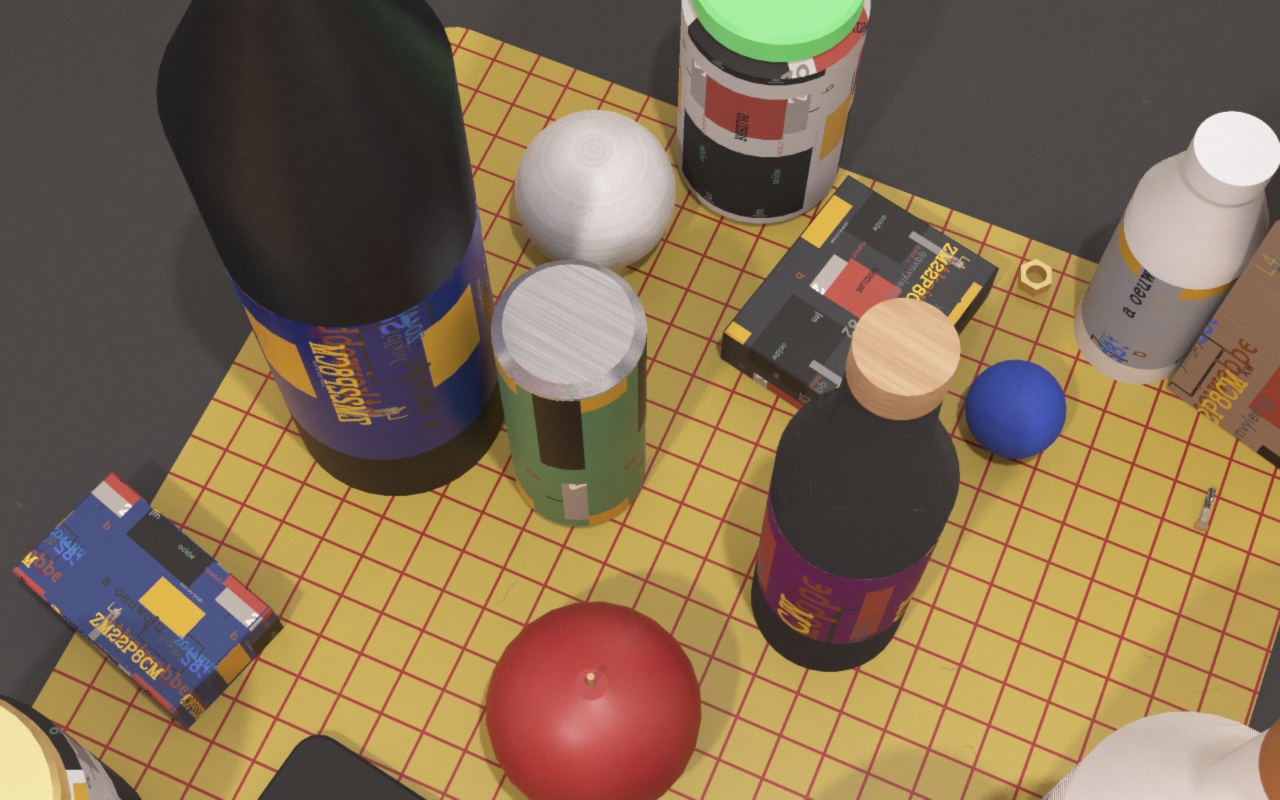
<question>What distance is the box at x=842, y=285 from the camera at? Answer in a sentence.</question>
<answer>The camera is 73.6 cm from the box at x=842, y=285.</answer>
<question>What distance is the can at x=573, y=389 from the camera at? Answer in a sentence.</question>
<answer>The camera is 60.2 cm from the can at x=573, y=389.</answer>
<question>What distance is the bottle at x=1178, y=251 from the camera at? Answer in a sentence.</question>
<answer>The camera is 65.3 cm from the bottle at x=1178, y=251.</answer>
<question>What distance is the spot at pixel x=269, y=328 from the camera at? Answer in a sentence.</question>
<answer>The camera is 60.4 cm from the spot at pixel x=269, y=328.</answer>
